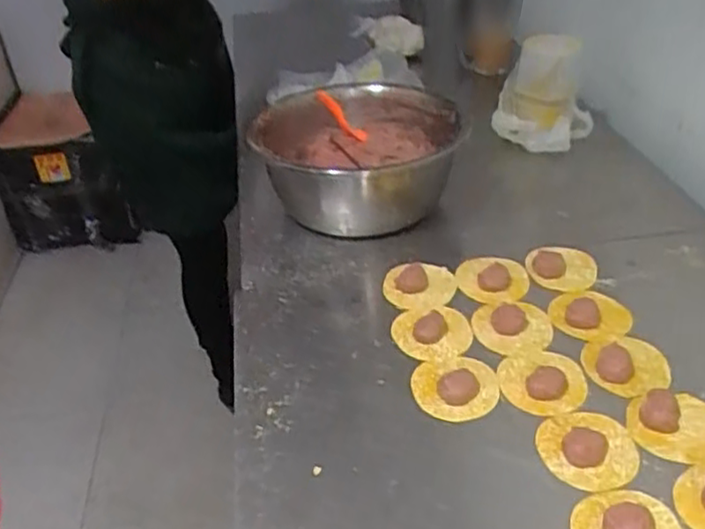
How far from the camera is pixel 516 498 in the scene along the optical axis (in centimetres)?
56.8

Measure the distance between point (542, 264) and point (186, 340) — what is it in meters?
1.25

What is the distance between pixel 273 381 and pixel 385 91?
0.54m

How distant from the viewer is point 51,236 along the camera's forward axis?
2.20m

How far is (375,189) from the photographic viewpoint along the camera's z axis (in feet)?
2.93

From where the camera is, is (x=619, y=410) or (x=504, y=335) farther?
(x=504, y=335)

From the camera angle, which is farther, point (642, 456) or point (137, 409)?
point (137, 409)

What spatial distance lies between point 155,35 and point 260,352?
2.517ft

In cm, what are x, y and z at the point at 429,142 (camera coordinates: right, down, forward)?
(11.1, -17.6, 101.1)

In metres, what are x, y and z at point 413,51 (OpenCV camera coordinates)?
(0.134, -0.466, 1.537)

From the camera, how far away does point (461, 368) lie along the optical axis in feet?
2.25

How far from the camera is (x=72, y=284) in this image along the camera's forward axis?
207.9cm

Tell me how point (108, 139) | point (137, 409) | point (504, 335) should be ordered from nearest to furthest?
point (504, 335) < point (108, 139) < point (137, 409)

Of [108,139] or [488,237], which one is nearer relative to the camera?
[488,237]

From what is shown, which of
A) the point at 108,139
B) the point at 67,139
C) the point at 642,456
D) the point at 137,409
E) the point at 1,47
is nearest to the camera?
the point at 642,456

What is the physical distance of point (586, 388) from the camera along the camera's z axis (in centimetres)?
66.0

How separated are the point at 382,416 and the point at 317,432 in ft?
0.21

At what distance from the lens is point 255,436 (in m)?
0.64

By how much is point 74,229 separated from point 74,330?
0.38 m

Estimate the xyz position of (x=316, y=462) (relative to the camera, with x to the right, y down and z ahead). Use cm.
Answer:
(-3.1, 17.3, 61.4)

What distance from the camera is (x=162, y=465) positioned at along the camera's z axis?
1661mm

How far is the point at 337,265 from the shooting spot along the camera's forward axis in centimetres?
86.1

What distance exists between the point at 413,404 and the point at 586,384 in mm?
165
